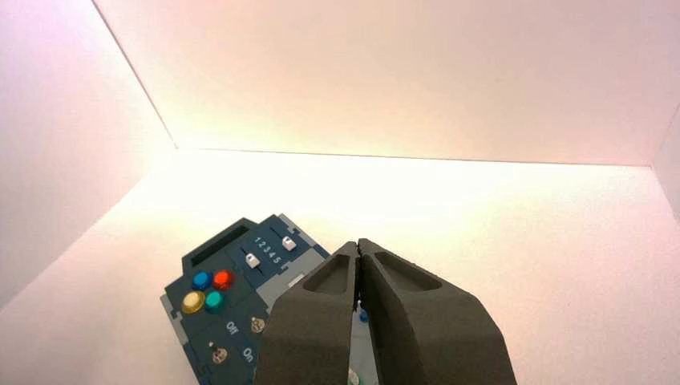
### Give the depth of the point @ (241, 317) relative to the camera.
43.4 cm

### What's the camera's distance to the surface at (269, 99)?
76.1 cm

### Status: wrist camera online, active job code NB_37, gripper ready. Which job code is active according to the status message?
The active job code is NB_37.

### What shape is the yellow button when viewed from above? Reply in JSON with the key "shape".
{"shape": "round"}

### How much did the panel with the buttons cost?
The photo can't tell me that.

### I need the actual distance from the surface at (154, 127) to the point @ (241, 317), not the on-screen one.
70.2 cm

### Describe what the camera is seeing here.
A dark control panel with coloured buttons, sliders and toggle switches lies on a pale surface with plain, light walls around it. The dark jaws of a gripper reach in from the bottom and cover part of the panel. The lighting is very bright, especially near the far wall.

